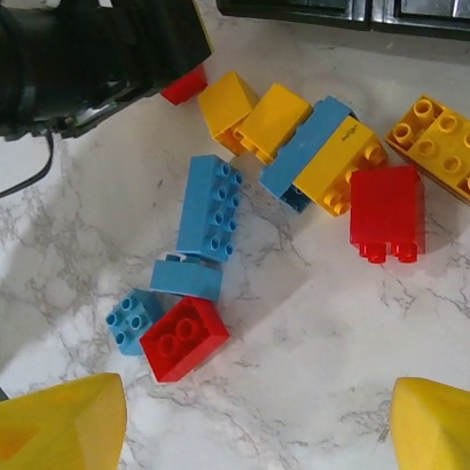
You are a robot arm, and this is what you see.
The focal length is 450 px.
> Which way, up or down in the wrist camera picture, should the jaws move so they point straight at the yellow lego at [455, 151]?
Up.
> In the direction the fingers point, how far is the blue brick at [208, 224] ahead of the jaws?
18.2 centimeters.
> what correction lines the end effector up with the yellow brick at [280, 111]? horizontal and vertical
Right: 1.2 centimeters, up: 2.1 centimeters.
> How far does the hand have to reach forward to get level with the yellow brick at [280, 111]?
20.2 centimeters.
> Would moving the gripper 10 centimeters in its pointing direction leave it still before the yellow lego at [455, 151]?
Yes.
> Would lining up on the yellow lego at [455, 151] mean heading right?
Yes.
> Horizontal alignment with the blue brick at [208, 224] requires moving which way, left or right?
Left.
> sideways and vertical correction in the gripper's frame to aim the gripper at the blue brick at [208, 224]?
Left: 3.2 centimeters, down: 4.3 centimeters.
